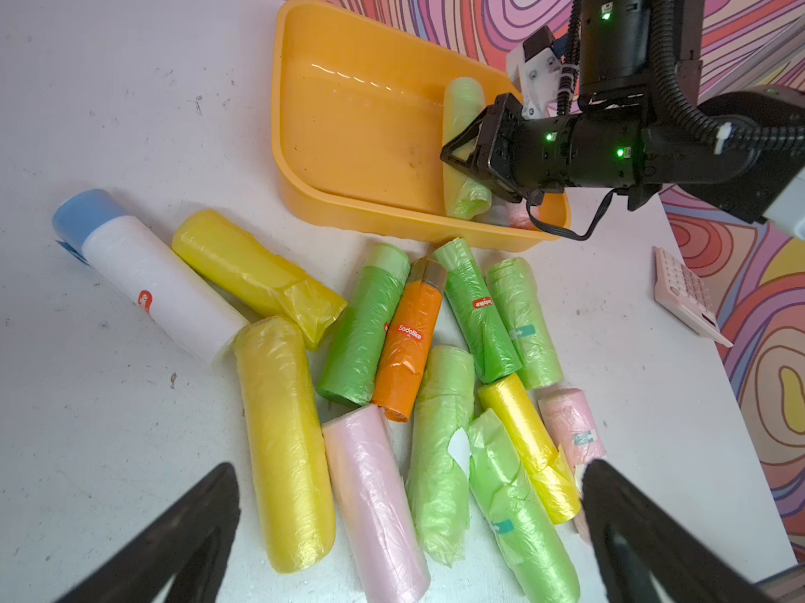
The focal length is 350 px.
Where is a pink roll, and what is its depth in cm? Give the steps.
Pixel: (368, 485)
Endpoints: (342, 517), (406, 499)
Size in the image = sqrt((406 - 342)**2 + (517 - 499)**2) = 66 px
Real size ~ 4.9 cm
Depth = focal length * real size / size in the image = 350 * 4.9 / 66 = 26.0 cm
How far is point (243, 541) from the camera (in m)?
0.251
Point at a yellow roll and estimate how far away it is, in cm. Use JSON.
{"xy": [292, 485], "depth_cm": 23.9}
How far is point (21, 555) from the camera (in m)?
0.207
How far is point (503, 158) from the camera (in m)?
0.320
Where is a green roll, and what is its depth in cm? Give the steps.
Pixel: (531, 545)
Endpoints: (491, 526), (540, 501)
Size in the image = sqrt((540 - 491)**2 + (526 - 501)**2) = 55 px
Real size ~ 4.7 cm
Depth = focal length * real size / size in the image = 350 * 4.7 / 55 = 29.9 cm
